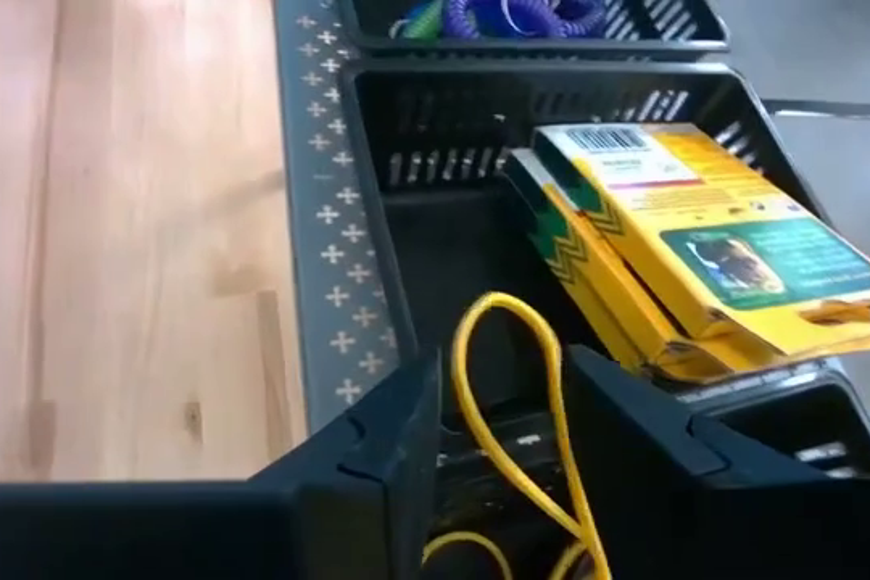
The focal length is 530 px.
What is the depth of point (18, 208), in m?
0.29
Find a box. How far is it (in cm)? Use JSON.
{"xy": [749, 271], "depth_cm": 14.0}
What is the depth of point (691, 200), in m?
0.16
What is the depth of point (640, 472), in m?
0.07
